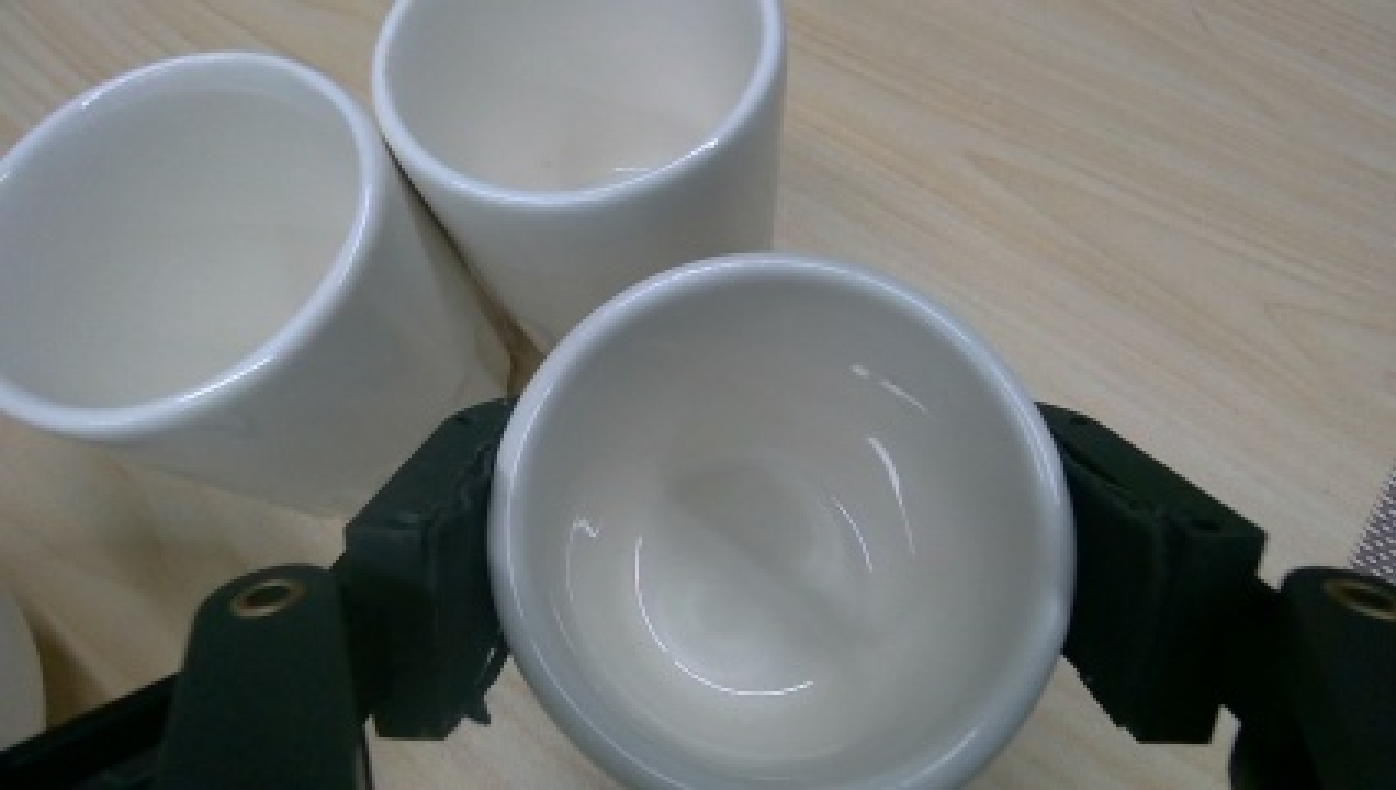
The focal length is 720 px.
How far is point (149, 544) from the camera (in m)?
0.153
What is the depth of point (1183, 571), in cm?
6.6
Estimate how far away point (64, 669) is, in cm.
14.4
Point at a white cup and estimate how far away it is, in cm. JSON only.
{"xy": [577, 116], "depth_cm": 14.6}
